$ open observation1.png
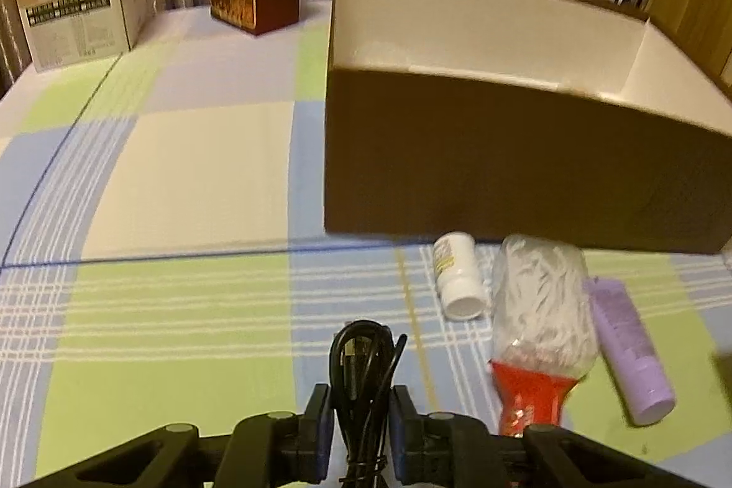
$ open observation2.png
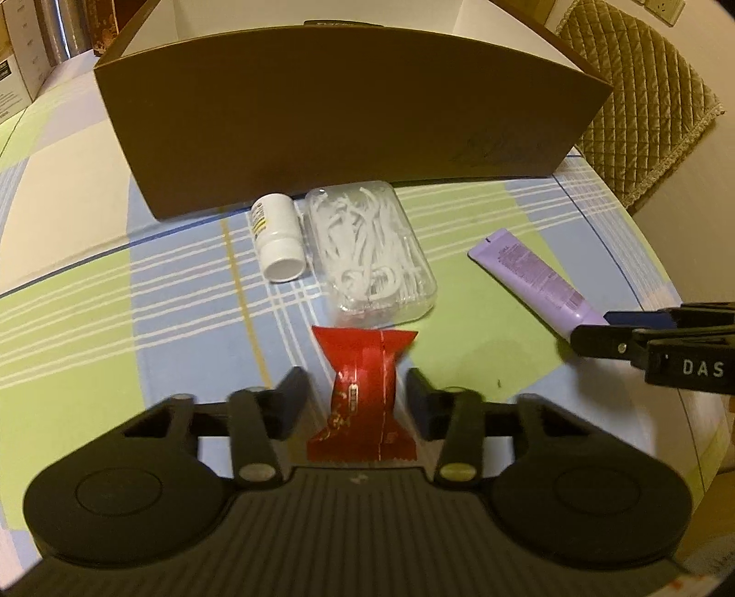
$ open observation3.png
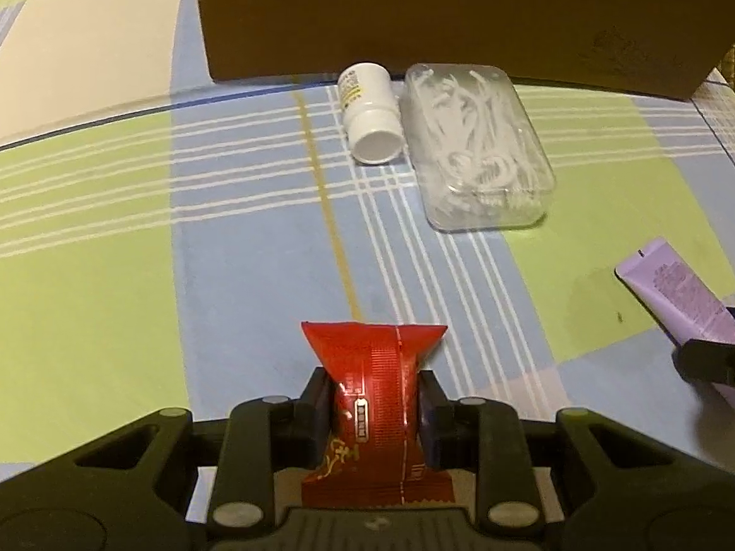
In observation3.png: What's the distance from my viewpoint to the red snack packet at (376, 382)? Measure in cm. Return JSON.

{"answer_cm": 14}

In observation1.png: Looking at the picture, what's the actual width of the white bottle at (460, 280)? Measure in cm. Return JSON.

{"answer_cm": 3}

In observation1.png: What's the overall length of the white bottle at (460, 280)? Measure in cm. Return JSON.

{"answer_cm": 5}

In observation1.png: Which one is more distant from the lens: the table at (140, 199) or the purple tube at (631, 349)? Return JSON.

{"answer": "table"}

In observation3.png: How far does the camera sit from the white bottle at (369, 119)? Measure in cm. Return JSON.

{"answer_cm": 21}

